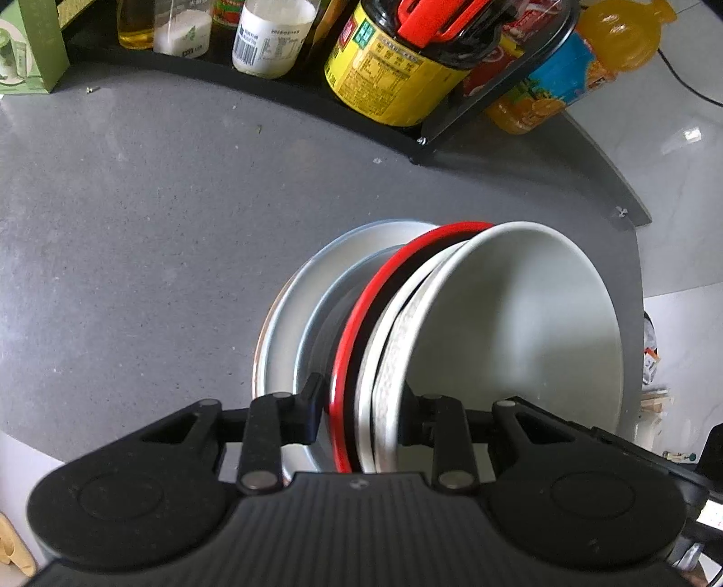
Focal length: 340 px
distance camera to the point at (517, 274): 162mm
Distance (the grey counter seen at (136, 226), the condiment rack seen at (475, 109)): 250mm
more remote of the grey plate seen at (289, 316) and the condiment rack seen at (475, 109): The condiment rack
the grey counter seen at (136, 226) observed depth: 181mm
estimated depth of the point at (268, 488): 57mm
